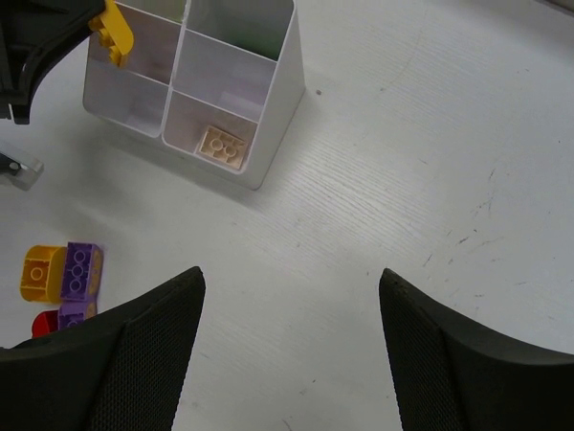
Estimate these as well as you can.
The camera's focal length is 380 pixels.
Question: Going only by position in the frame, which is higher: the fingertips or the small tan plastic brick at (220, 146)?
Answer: The small tan plastic brick at (220, 146)

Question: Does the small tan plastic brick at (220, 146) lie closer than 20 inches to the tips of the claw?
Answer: Yes

